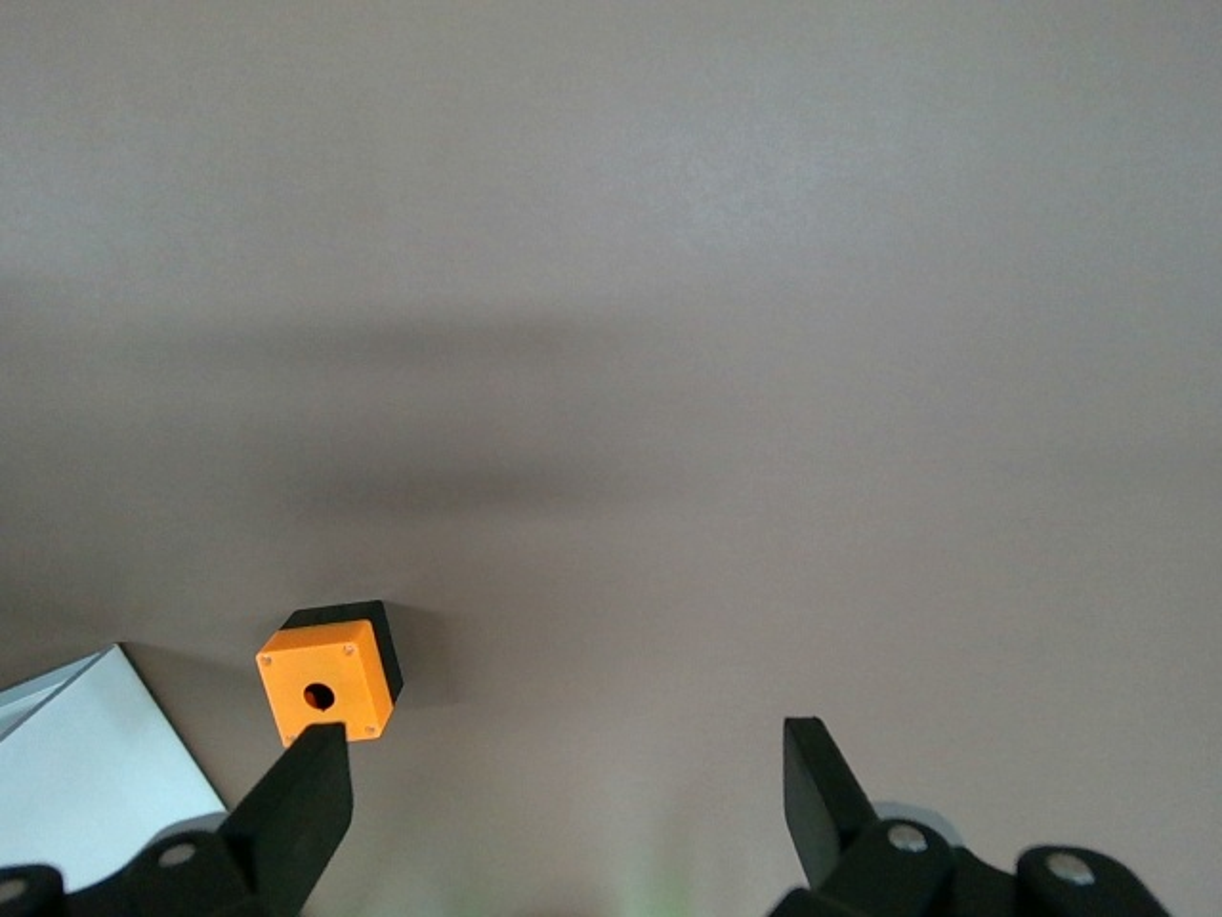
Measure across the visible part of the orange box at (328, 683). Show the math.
Physical size ≈ 8.1 cm
Edge pixels: (266, 691), (387, 676)
Size in the image = √((387 - 266)² + (691 - 676)²) = 122 px
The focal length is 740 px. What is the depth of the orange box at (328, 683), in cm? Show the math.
Depth = focal length · physical size / size in the image = 740 · 8.1 / 122 = 49.1 cm
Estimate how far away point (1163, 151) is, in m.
0.467
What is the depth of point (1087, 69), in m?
0.453
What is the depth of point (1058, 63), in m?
0.452
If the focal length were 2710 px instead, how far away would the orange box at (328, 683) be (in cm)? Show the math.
Depth = focal length · physical size / size in the image = 2710 · 8.1 / 122 = 179.9 cm
